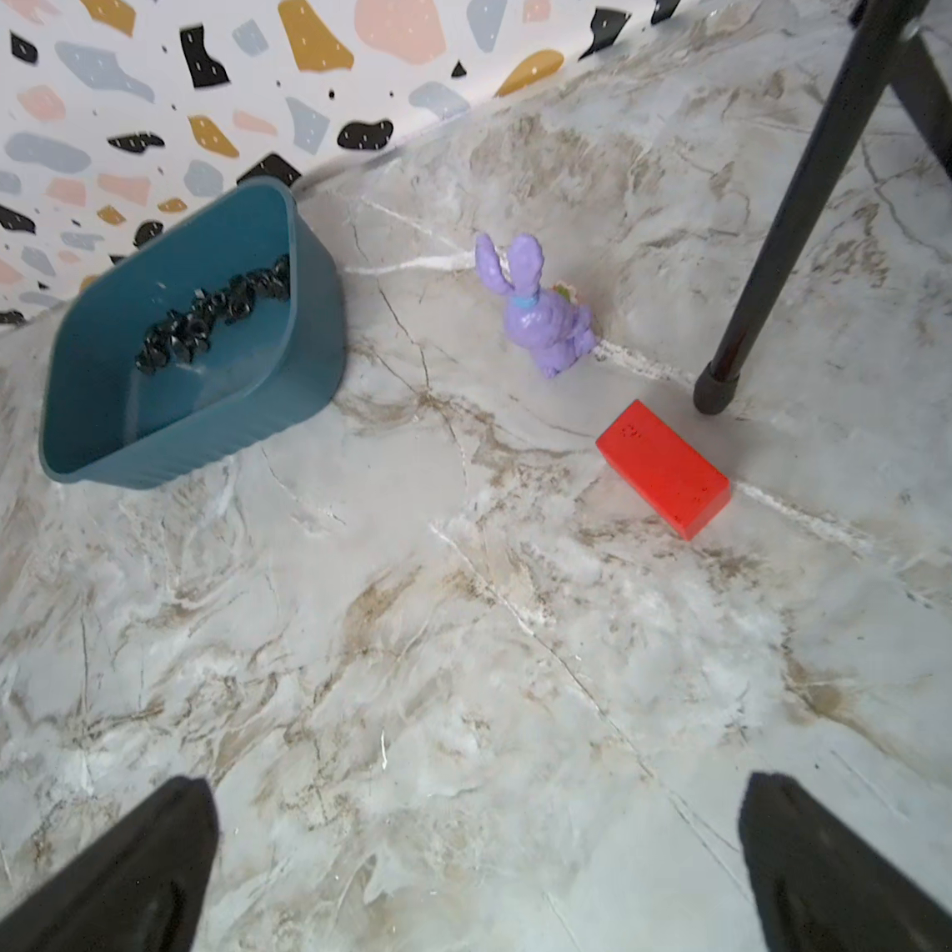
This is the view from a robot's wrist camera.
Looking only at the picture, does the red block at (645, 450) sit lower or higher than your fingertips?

Higher.

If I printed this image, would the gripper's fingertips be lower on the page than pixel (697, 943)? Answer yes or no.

No.

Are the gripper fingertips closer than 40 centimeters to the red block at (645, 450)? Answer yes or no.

Yes.

